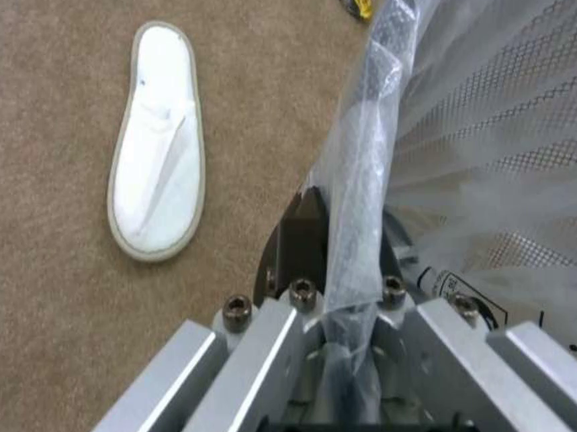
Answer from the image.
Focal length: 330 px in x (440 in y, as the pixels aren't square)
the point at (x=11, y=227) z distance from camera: 13.9 inches
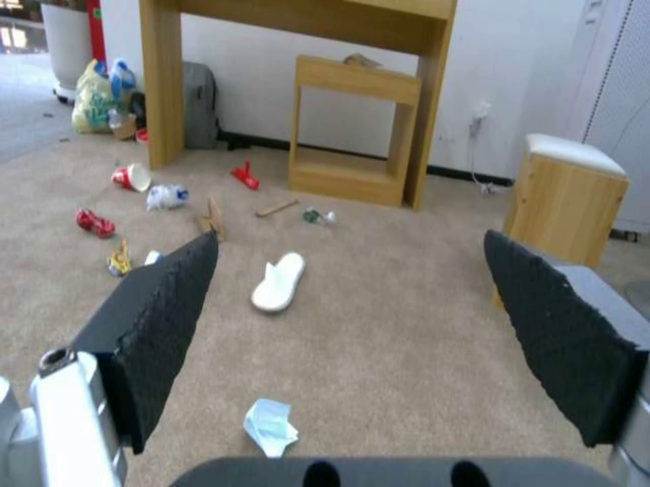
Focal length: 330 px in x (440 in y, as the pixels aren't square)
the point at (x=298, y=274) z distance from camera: 41.4 inches
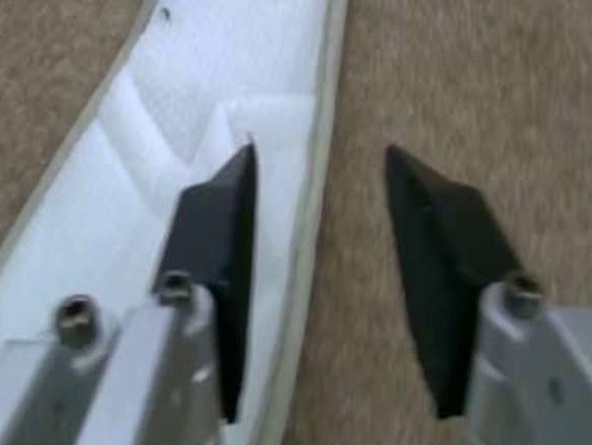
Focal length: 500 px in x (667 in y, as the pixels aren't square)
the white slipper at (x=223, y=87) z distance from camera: 7.2 inches
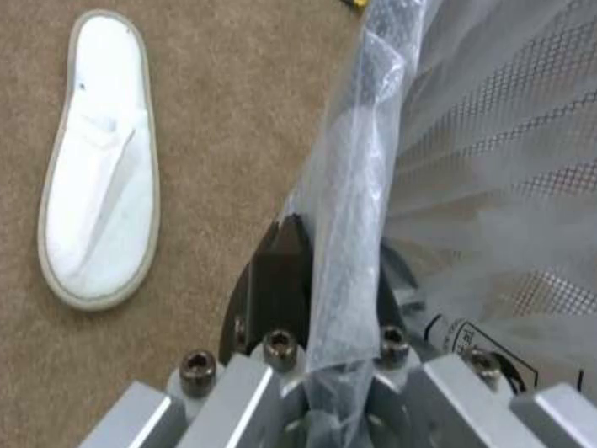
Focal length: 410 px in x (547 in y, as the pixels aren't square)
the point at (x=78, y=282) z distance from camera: 14.0 inches
